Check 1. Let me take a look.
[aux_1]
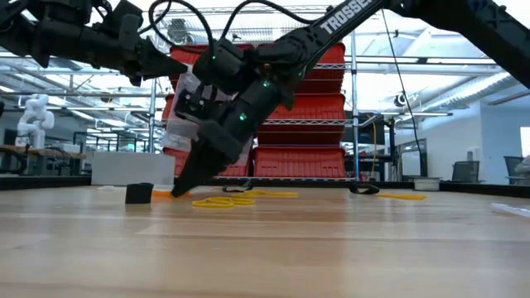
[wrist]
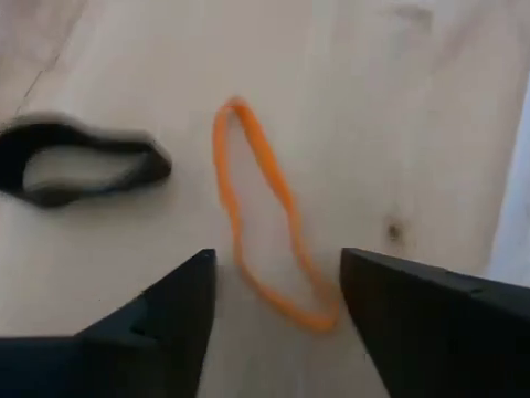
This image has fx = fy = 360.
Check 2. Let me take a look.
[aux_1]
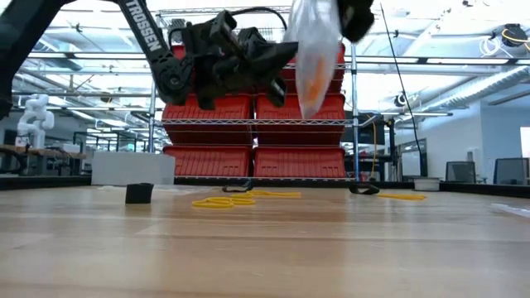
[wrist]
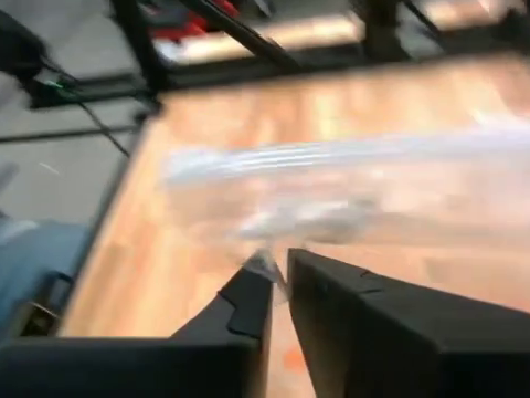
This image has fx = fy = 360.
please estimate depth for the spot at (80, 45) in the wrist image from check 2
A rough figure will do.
262 centimetres

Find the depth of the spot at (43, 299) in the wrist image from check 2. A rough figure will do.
36 centimetres

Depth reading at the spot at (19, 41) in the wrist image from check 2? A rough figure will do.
58 centimetres

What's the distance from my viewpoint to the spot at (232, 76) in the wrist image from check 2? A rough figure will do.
60 centimetres

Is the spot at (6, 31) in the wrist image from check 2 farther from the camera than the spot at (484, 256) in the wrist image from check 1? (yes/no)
yes

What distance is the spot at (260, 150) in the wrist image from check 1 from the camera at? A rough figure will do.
13 centimetres

